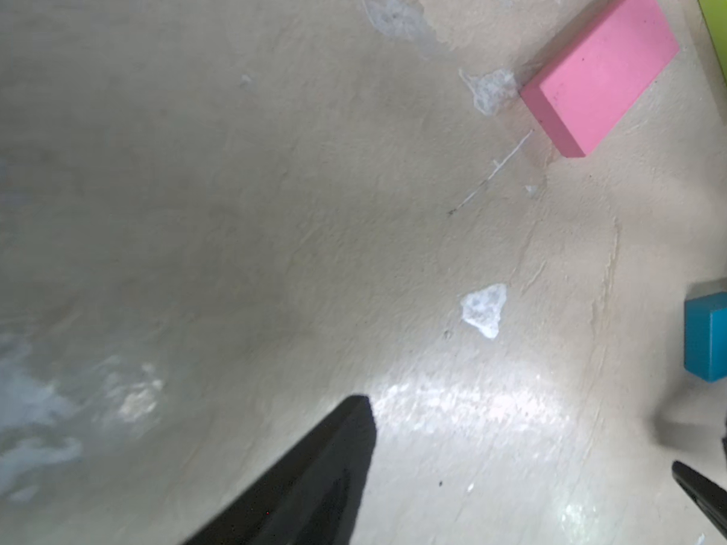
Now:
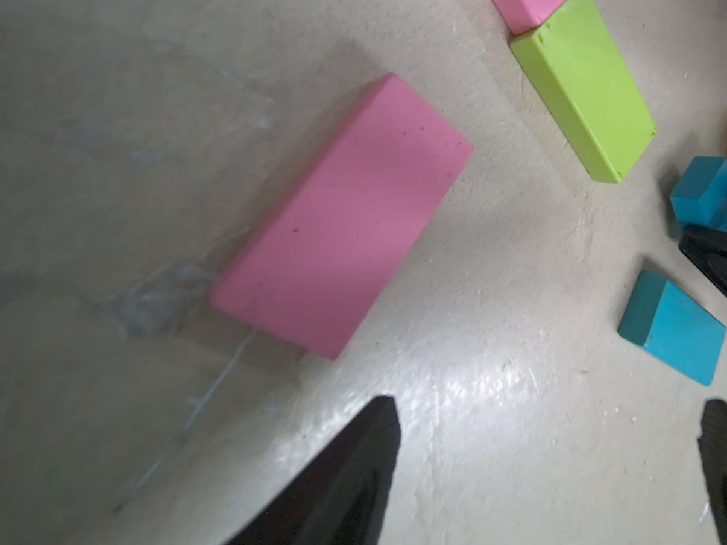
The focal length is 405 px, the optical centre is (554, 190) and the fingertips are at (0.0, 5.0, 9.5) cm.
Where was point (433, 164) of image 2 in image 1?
[656, 49]
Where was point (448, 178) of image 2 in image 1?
[663, 62]
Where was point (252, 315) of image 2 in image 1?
[555, 102]
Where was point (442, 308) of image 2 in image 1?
[629, 170]
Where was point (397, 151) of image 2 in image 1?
[639, 31]
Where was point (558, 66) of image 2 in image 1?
out of view
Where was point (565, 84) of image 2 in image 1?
out of view
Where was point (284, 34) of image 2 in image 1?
out of view
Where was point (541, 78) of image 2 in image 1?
[718, 20]
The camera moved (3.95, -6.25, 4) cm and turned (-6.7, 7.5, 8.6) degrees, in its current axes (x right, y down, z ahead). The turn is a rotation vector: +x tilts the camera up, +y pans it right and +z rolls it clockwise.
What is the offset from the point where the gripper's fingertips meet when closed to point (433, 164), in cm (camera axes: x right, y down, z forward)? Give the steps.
Same point in image 1: (656, 49)
Lens distortion: small
Without the rotation = (656, 49) rotated by (6.7, -7.5, -8.6) degrees = (579, -13)
Disparity in y = -13 − 164 = -177 px
Pixels from centre = -13 − 190 = -203 px
Depth = (focal length × move down − pixels from centre × move ahead) ÷ disparity = (405 × (-6.25) − (-203) × 4) ÷ (-177) = (-2531.25 − (-812)) ÷ (-177) = -1719.25 ÷ (-177) = 9.7 cm
Right of the camera = (x − centre x) × depth ÷ focal length = (433 − 554) × 9.7 ÷ 405 = -2.9 cm
Down from the camera = (y − centre y) × depth ÷ focal length = (164 − 190) × 9.7 ÷ 405 = -0.6 cm
From the fingertips = (right, down, depth) − fingertips = (-2.9, -0.6, 9.7) − (0.0, 5.0, 9.5) = (-2.9, -5.6, 0.2) cm
Between the fingers? no
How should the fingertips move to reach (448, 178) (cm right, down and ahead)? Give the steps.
Same point in image 1: (663, 62)
Lens distortion: small
Without the rotation = (663, 62) rotated by (6.7, -7.5, -8.6) degrees = (587, 0)
Disparity in y = 0 − 178 = -178 px
Pixels from centre = 0 − 190 = -190 px
Depth = (focal length × move down − pixels from centre × move ahead) ÷ disparity = (405 × (-6.25) − (-190) × 4) ÷ (-178) = (-2531.25 − (-760)) ÷ (-178) = -1771.25 ÷ (-178) = 10.0 cm
Right of the camera = (x − centre x) × depth ÷ focal length = (448 − 554) × 10.0 ÷ 405 = -2.6 cm
Down from the camera = (y − centre y) × depth ÷ focal length = (178 − 190) × 10.0 ÷ 405 = -0.3 cm
From the fingertips = (right, down, depth) − fingertips = (-2.6, -0.3, 10.0) − (0.0, 5.0, 9.5) = (-2.6, -5.3, 0.5) cm
Between the fingers? no
